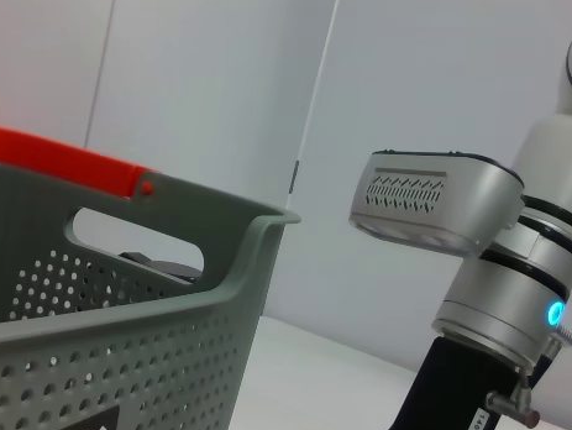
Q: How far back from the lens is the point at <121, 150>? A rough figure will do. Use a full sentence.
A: The distance between the lens and the point at <121, 150> is 26 inches.
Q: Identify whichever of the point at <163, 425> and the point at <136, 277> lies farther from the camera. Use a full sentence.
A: Given the point at <163, 425> and the point at <136, 277>, the farther one from the lens is the point at <136, 277>.
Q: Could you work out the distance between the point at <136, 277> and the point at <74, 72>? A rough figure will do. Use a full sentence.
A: Taking depth into account, the point at <136, 277> and the point at <74, 72> are 8 inches apart.
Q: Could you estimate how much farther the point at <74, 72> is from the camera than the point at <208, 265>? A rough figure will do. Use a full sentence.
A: Compared with the point at <208, 265>, the point at <74, 72> is farther from the lens by 5 inches.
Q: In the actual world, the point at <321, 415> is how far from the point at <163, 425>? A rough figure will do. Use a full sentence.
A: The point at <321, 415> and the point at <163, 425> sit about 14 inches from each other.
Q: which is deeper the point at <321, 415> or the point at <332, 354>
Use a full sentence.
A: Measured from the camera, the farther of the point at <321, 415> and the point at <332, 354> is the point at <332, 354>.
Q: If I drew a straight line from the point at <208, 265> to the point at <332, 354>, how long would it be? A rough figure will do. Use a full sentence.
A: The real-world distance between the point at <208, 265> and the point at <332, 354> is approximately 18 inches.
